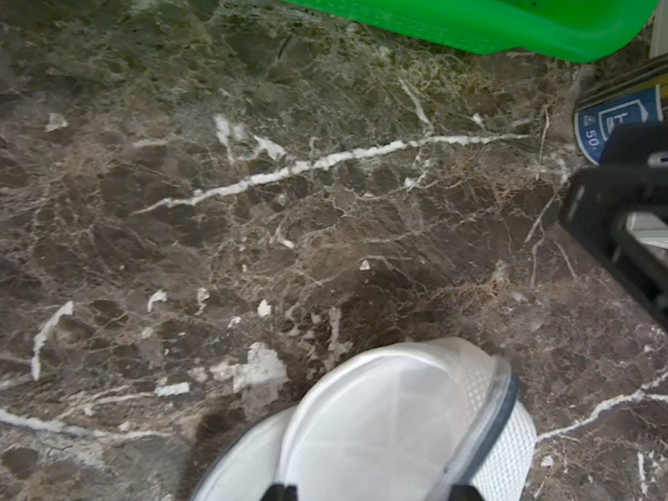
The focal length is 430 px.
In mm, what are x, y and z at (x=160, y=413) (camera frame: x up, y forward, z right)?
(-90, 259, -100)

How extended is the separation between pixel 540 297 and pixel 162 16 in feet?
1.022

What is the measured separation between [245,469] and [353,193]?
170 millimetres

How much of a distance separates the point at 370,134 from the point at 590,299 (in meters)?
0.226

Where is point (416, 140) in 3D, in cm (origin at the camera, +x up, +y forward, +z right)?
(7.1, 29.5, 5.8)

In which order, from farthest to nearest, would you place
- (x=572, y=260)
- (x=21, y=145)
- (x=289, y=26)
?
(x=572, y=260) → (x=289, y=26) → (x=21, y=145)

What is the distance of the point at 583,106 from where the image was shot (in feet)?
1.054

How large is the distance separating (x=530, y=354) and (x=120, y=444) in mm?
287

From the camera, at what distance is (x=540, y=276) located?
32.4 cm

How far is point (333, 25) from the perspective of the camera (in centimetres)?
28.0

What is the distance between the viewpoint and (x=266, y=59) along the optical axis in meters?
0.270

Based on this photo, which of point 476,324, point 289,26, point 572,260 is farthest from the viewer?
point 572,260

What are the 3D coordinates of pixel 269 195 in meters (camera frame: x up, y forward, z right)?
(0.032, 0.272, -0.039)

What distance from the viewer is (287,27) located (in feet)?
0.894

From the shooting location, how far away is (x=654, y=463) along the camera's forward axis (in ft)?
1.191

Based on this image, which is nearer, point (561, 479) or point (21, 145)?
point (21, 145)

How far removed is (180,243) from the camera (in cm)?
26.0

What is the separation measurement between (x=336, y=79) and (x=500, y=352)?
220 millimetres

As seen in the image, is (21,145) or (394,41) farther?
(394,41)

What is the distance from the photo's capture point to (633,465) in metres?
0.356

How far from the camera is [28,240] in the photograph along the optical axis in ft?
0.793

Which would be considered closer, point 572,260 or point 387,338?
point 387,338

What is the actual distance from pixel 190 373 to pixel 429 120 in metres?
0.220
